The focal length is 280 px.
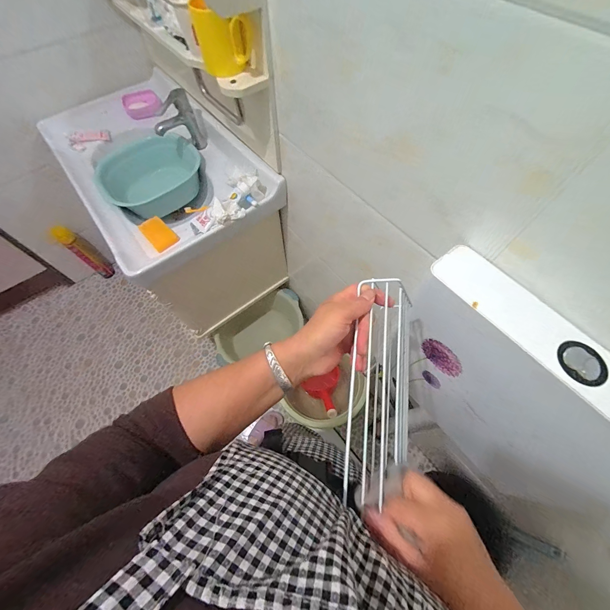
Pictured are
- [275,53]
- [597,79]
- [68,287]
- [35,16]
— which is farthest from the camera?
[68,287]

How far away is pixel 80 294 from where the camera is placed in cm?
137.5

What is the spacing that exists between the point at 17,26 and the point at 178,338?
103.7 cm

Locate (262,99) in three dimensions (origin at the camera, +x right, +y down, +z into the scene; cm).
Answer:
(-9.0, -43.8, 59.7)

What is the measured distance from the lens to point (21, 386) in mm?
1163

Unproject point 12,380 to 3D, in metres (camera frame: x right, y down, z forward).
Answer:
(-1.216, 0.314, 1.167)

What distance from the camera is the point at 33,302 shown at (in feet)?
4.534

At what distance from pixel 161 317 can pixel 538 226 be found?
1.410 meters

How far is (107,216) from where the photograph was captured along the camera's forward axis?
0.759 m

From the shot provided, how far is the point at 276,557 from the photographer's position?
0.586 feet

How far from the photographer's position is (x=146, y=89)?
0.998m

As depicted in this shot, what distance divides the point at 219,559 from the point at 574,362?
0.416m

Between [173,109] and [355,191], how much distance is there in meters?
0.619

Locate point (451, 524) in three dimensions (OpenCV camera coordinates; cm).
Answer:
(12.7, 18.9, 24.2)

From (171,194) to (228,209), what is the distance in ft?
0.923

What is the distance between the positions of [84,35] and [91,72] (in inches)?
3.71

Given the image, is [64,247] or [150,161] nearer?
[150,161]

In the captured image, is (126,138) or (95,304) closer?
(126,138)

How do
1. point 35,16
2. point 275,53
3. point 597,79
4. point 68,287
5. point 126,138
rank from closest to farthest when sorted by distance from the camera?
point 597,79, point 275,53, point 35,16, point 126,138, point 68,287

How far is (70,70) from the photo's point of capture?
86.4cm

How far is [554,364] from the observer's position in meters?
0.335

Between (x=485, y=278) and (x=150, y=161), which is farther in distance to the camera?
(x=150, y=161)

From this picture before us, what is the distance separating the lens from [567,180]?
286 mm
